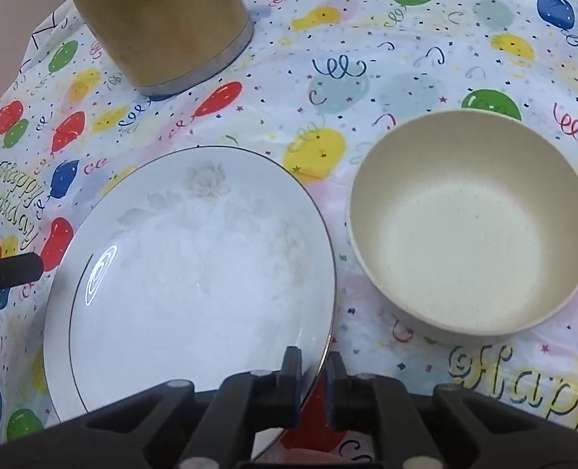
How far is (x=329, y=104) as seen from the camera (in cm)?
26.4

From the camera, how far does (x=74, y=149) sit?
0.33m

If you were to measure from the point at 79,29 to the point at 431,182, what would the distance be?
48.0cm

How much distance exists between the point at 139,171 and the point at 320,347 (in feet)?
0.51

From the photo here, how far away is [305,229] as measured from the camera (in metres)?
0.17

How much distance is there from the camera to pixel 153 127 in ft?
0.99

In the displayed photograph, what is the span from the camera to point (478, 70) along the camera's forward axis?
242 mm

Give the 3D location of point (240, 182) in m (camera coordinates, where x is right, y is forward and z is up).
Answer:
(-0.026, 0.203, 0.029)

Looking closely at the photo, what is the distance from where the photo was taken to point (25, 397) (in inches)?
8.54

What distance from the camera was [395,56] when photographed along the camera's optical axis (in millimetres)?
269

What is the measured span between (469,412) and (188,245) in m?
0.17

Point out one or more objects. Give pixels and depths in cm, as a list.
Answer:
- balloon tablecloth (372, 40): 28.5 cm

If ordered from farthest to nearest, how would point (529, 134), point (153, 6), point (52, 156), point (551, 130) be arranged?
point (52, 156), point (153, 6), point (551, 130), point (529, 134)

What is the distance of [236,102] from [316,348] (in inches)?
7.79

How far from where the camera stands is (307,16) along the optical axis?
1.098 ft

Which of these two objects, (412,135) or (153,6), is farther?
(153,6)

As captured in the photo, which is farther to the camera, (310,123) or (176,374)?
(310,123)

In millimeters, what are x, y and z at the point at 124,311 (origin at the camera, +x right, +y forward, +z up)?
(-94, 199, -42)
